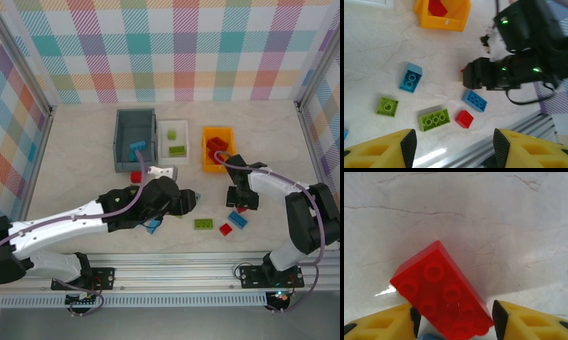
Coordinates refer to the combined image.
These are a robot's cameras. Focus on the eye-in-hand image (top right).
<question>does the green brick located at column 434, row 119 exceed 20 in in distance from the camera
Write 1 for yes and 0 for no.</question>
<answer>0</answer>
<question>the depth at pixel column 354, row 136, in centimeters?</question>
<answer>22.9 cm</answer>
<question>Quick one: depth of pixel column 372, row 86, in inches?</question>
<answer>10.2 in</answer>
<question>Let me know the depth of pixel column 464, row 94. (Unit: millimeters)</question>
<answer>363 mm</answer>
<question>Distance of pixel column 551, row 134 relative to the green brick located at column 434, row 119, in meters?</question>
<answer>0.528 m</answer>
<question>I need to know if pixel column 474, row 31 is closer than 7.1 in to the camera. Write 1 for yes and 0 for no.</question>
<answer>0</answer>
